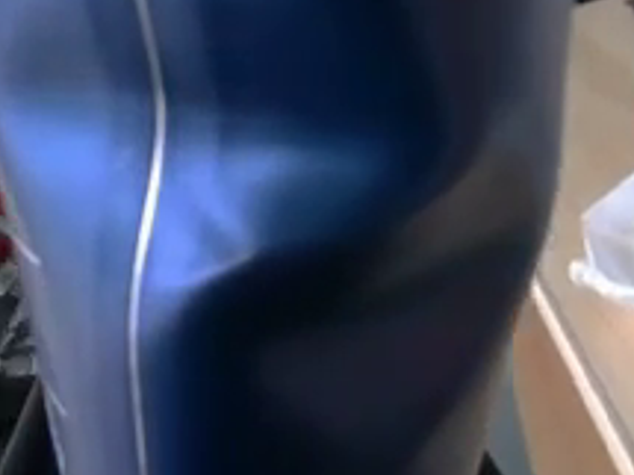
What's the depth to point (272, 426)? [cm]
The camera is separated from point (272, 426) by 5.4cm.
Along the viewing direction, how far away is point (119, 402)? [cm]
The distance between the lens and point (119, 402) is 5.5cm.
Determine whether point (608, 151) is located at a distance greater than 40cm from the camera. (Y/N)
Y
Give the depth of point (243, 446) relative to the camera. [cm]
Measured from the camera, point (243, 446) is 5.4cm away.
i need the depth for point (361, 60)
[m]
In camera coordinates, point (361, 60) has a depth of 0.048m.
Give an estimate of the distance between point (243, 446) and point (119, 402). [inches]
The distance separating point (243, 446) and point (119, 402) is roughly 0.3in.
